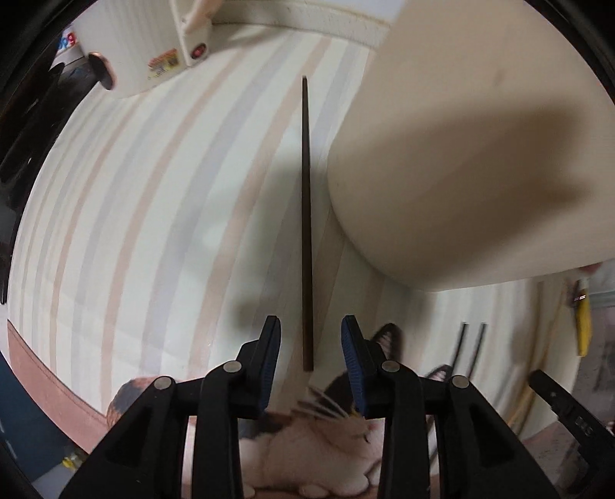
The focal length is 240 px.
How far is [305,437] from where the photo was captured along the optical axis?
0.430ft

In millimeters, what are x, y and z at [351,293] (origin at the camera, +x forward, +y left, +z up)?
(151, -27, -22)

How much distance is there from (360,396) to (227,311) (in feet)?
0.31

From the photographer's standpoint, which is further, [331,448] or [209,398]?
[331,448]

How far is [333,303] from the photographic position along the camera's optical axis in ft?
0.49

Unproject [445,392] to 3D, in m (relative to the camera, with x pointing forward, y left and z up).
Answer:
(0.065, -0.049, -0.048)

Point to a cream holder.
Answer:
(461, 146)

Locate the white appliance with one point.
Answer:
[165,63]

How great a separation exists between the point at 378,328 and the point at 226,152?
16.4 cm

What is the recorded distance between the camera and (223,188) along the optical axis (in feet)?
0.48

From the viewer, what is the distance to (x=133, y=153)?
0.449 ft

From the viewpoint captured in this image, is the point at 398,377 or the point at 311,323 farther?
the point at 311,323

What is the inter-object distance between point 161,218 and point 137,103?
0.14 metres

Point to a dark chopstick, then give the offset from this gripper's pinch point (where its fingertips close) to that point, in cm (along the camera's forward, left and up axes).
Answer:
(306,215), offset (2.3, 0.2, 6.4)

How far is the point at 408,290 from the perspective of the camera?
159 millimetres

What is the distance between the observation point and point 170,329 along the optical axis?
128 mm

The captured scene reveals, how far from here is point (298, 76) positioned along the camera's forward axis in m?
0.17

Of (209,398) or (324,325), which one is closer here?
(209,398)

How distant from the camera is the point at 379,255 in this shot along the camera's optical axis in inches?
5.49

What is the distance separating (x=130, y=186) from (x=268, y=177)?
0.11 meters
